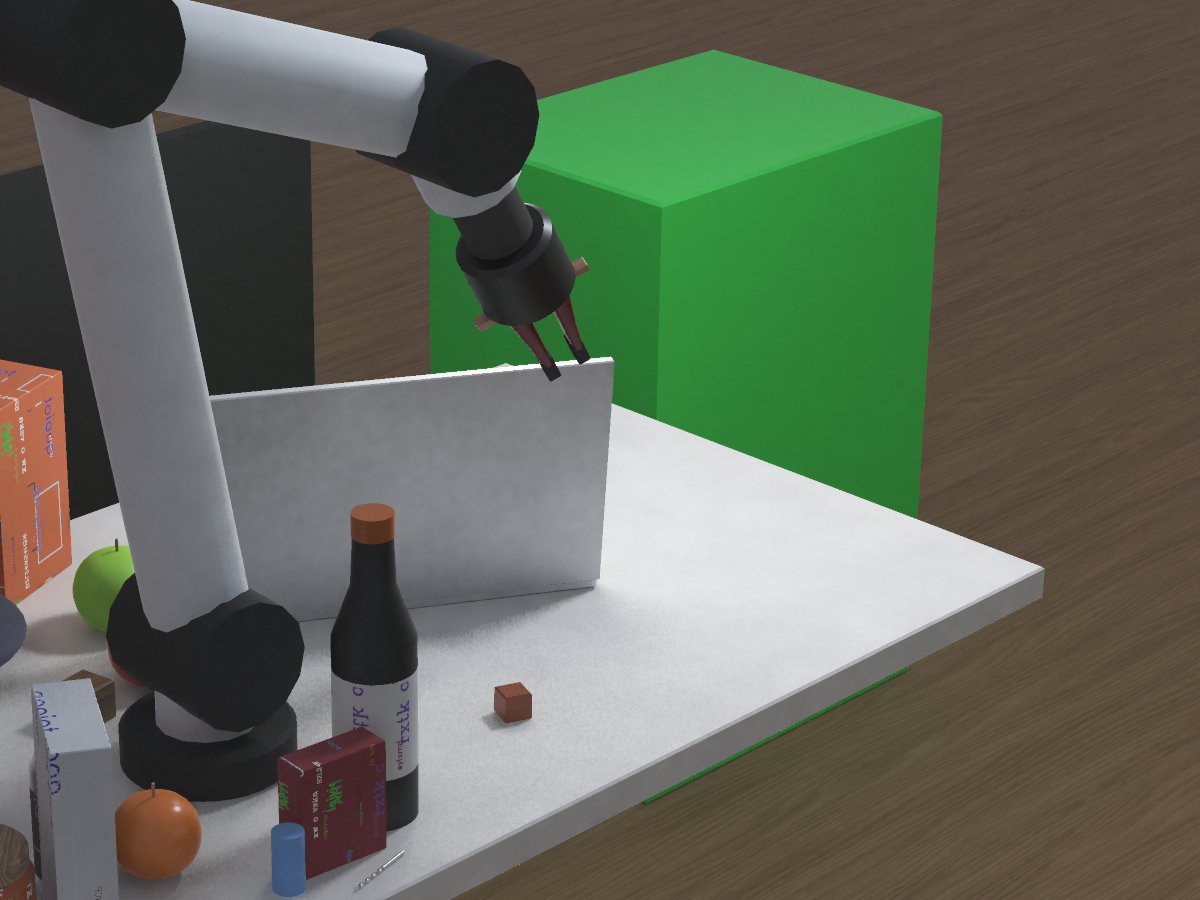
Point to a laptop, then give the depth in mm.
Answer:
(446,474), 2494 mm

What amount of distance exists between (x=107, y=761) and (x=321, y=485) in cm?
51.8

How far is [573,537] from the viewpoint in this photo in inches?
100.82

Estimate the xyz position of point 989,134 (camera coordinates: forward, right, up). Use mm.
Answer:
(5812, 707, 573)

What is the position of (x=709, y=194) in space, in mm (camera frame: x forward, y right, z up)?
(3310, 113, 264)

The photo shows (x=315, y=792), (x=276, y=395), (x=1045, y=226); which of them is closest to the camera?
(x=315, y=792)

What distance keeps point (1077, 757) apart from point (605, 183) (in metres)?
0.90

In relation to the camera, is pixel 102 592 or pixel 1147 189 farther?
pixel 1147 189

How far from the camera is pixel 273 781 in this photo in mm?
2280

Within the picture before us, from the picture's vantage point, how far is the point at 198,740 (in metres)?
2.27

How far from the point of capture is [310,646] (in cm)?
248.8

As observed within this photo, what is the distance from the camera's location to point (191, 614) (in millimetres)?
2224

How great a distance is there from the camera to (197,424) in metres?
2.17

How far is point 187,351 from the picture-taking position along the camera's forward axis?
2.14 m

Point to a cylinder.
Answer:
(288, 859)

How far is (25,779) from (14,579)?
286 mm

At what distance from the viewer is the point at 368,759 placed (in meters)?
2.17

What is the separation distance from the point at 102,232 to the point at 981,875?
163.6 centimetres

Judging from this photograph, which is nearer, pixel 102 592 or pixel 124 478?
pixel 124 478
